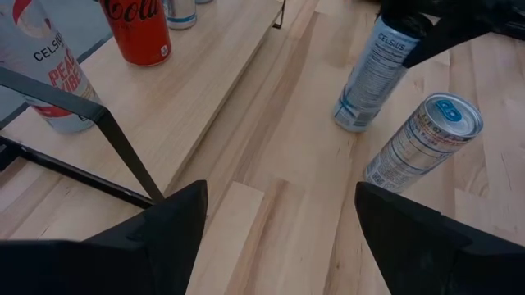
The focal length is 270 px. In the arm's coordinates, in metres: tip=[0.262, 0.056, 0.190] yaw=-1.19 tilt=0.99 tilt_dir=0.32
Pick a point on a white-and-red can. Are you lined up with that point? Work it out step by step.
White-and-red can: at (35, 52)
Where the gripper would land if it went straight down: (257, 286)
Offset right in the picture ~ -0.193 m
Offset up in the picture ~ 0.141 m
Picture right, in the arm's axes = (cos(yaw), sin(yaw)) = (cos(-1.19), sin(-1.19)) = (0.372, -0.928)
Picture up, in the arm's axes = (-sin(yaw), cos(yaw)) = (0.928, 0.372)
Move = offset right * picture right + offset up * picture up = -0.193 * (0.372, -0.928) + 0.141 * (0.928, 0.372) = (0.059, 0.232) m
Target = tip + move = (0.262, 0.056) + (0.059, 0.232) = (0.321, 0.288) m
Length of the move = sqrt(0.059**2 + 0.232**2) = 0.239 m
Lined up (within 0.02 m)? 0.239 >= 0.02, so no
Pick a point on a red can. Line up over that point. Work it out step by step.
Red can: at (134, 15)
Where the gripper would land if it went straight down: (257, 286)
Offset right in the picture ~ -0.151 m
Offset up in the picture ~ 0.246 m
Picture right, in the arm's axes = (cos(yaw), sin(yaw)) = (cos(-1.19), sin(-1.19)) = (0.372, -0.928)
Picture up, in the arm's axes = (-sin(yaw), cos(yaw)) = (0.928, 0.372)
Move = offset right * picture right + offset up * picture up = -0.151 * (0.372, -0.928) + 0.246 * (0.928, 0.372) = (0.172, 0.232) m
Target = tip + move = (0.262, 0.056) + (0.172, 0.232) = (0.434, 0.288) m
Length of the move = sqrt(0.172**2 + 0.232**2) = 0.289 m
Lined up before the move (within 0.02 m)? 0.289 >= 0.02, so no
